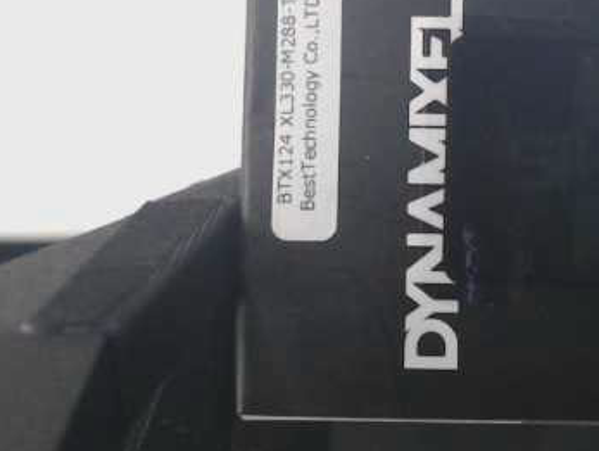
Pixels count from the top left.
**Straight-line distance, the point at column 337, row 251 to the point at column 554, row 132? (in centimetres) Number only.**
3

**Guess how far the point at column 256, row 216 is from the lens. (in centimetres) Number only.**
14

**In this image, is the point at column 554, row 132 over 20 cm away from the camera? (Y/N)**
N

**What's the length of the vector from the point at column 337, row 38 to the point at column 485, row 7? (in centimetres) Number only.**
2

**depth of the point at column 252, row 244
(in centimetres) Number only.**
14

